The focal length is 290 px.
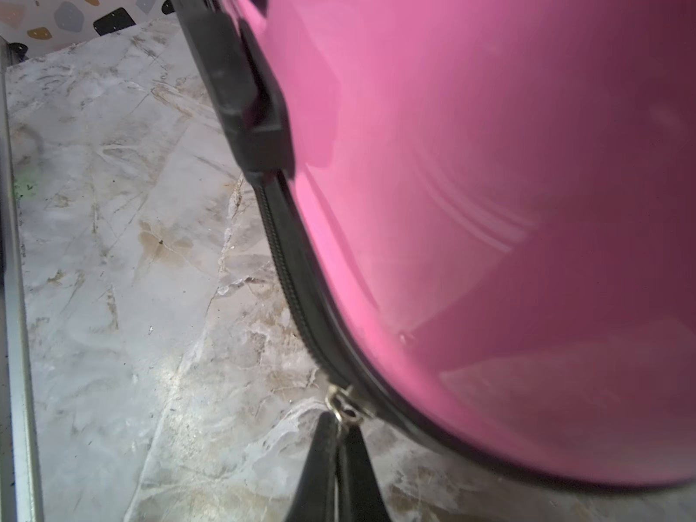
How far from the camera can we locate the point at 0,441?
17.8 centimetres

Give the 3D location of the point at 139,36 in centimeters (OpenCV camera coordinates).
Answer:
(-28.7, -28.8, 38.9)

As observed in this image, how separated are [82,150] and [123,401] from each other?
254mm

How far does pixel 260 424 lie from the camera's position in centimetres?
18.3

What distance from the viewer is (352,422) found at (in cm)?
8.4

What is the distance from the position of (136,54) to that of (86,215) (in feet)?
0.808

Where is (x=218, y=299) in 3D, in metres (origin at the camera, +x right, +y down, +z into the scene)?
(-0.100, 0.027, 0.220)

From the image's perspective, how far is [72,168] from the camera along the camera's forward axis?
281mm

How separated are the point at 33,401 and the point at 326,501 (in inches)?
9.64

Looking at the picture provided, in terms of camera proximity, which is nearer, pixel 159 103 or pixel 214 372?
pixel 214 372

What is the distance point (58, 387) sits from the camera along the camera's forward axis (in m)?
0.192

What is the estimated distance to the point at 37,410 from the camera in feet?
0.609

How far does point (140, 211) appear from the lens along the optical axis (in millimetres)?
257

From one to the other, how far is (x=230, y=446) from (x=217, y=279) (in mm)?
109

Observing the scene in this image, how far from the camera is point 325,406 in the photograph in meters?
0.188

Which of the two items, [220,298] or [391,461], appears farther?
[220,298]

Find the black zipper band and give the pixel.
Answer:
(287, 254)
